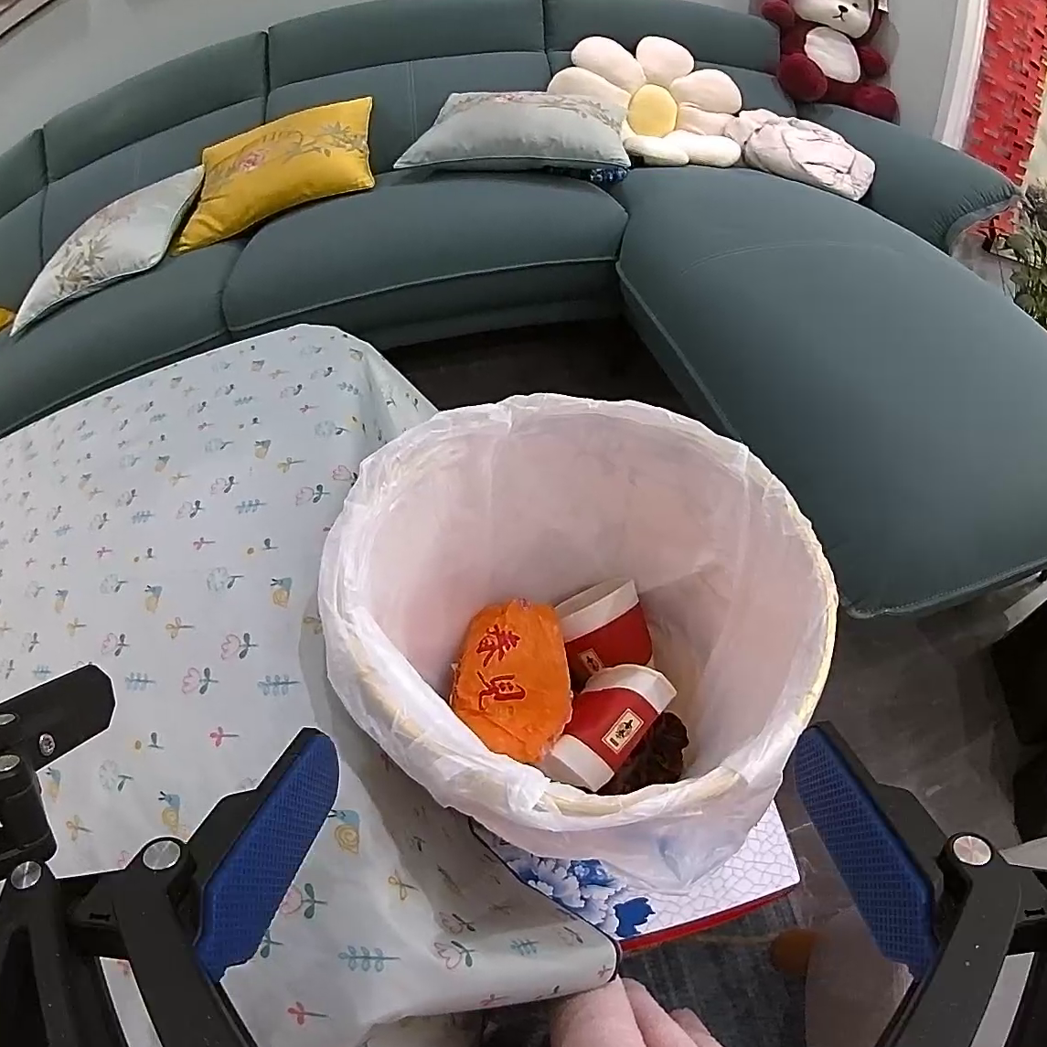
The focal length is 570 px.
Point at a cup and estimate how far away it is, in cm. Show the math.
Pixel: (622, 702)
Edge pixels: (573, 701), (634, 747)
Apparent size = √((634 - 573)² + (747 - 701)²) = 76 px
Physical size ≈ 5.1 cm
Distance from the camera = focal length × physical size / apparent size = 570 × 5.1 / 76 = 38.2 cm
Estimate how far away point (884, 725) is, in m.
0.700
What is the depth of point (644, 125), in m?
1.033
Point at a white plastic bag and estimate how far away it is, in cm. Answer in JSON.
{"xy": [536, 496], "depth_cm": 37.7}
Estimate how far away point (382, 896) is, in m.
0.199
